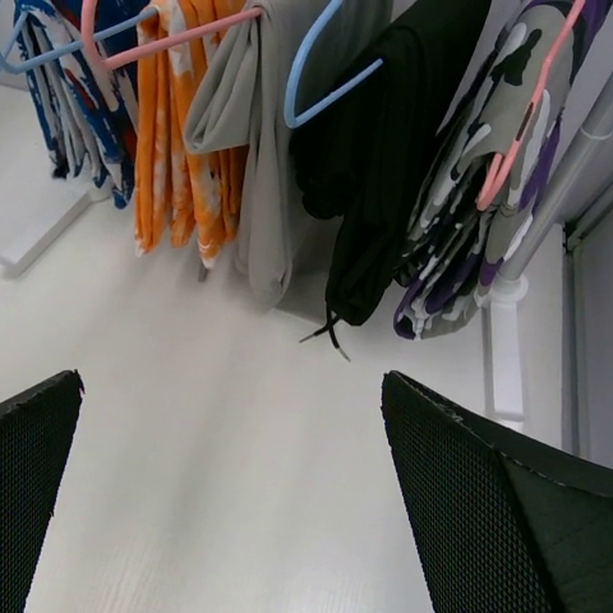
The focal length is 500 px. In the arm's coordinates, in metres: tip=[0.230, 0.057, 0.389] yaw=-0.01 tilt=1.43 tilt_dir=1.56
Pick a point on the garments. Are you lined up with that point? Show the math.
Garments: pixel (266, 139)
Going straight down, the gripper lands at: (223, 543)
Error right in the image ≈ 0.026 m
Error up in the image ≈ 0.225 m
Image right, in the arm's axes = (cos(yaw), sin(yaw)) = (cos(-0.01), sin(-0.01)) = (1.000, -0.010)
Image up, in the arm's axes = (-sin(yaw), cos(yaw)) = (0.010, 1.000)
Move = error right * image right + error up * image up = 0.026 * (1.000, -0.010) + 0.225 * (0.010, 1.000) = (0.028, 0.225) m
Goal = tip + move = (0.230, 0.057) + (0.028, 0.225) = (0.258, 0.282) m
Distance to move = sqrt(0.028^2 + 0.225^2) = 0.227 m
Lined up (within 0.02 m)? 0.227 >= 0.02, so no
